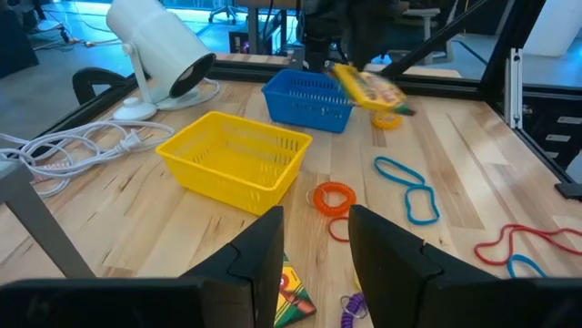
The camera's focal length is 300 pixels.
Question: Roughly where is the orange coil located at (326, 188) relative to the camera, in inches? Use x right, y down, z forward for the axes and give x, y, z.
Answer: [1.6, 1.0, 14.6]

